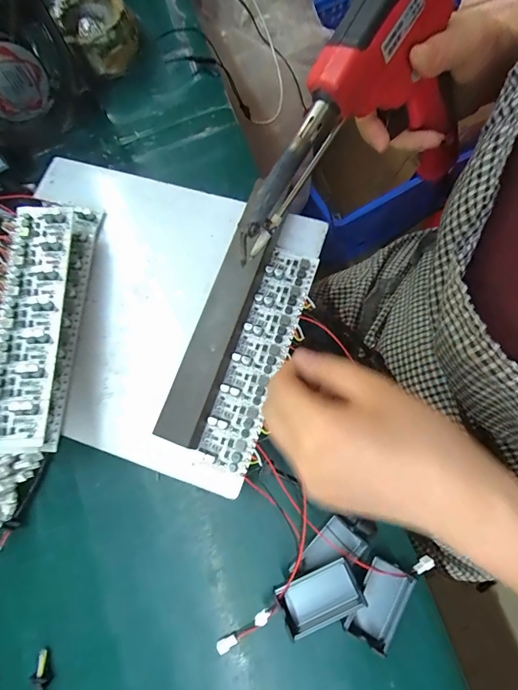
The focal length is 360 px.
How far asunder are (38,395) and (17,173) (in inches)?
10.54

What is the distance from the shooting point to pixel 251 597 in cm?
25.0

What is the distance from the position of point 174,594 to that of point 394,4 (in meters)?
0.39

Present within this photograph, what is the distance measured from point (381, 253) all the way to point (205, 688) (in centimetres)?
45.0

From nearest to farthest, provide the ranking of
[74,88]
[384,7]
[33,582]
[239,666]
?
[384,7] → [239,666] → [33,582] → [74,88]

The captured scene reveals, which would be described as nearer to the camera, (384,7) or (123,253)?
(384,7)

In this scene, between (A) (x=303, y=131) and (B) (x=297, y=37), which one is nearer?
(A) (x=303, y=131)

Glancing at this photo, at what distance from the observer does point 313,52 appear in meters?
0.70

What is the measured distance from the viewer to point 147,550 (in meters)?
0.27

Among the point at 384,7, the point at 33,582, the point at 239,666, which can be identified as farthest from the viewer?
the point at 33,582

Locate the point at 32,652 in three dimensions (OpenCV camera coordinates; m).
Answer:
(-0.162, 0.220, 0.251)

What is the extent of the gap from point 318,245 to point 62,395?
0.734 ft

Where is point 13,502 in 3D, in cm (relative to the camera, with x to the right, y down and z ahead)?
(-18.4, 11.8, 26.6)

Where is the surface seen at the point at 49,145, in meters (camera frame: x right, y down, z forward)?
(-0.214, -0.204, 0.377)

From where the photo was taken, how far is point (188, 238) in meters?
0.33

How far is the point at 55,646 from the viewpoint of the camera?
252 millimetres

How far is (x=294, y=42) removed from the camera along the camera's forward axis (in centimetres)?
67.4

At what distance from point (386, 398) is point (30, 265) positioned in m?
0.25

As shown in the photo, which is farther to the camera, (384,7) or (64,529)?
(64,529)

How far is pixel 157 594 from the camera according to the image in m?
0.26

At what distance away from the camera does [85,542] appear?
0.27m

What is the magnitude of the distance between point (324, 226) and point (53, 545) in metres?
0.33

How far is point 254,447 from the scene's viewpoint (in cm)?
24.5
